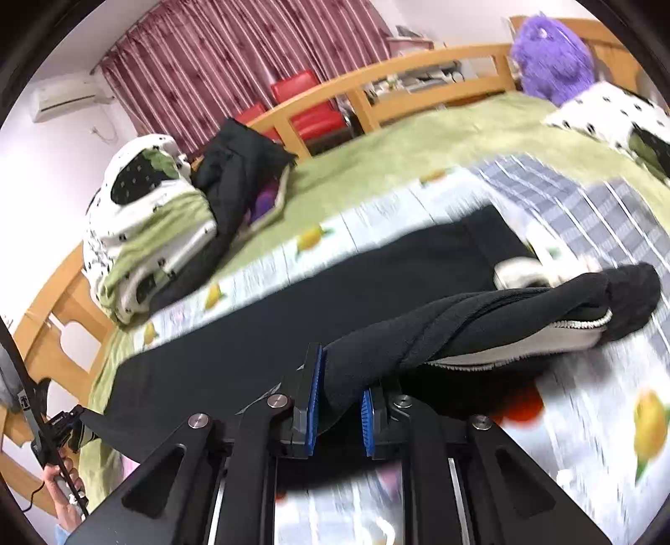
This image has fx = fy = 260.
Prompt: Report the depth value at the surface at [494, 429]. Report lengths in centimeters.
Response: 6.0

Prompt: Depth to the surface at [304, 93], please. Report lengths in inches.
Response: 27.7

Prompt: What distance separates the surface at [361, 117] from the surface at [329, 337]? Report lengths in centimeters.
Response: 82.2

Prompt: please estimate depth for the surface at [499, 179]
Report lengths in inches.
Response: 13.6

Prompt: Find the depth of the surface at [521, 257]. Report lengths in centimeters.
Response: 22.0

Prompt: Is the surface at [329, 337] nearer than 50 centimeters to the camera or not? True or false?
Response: true

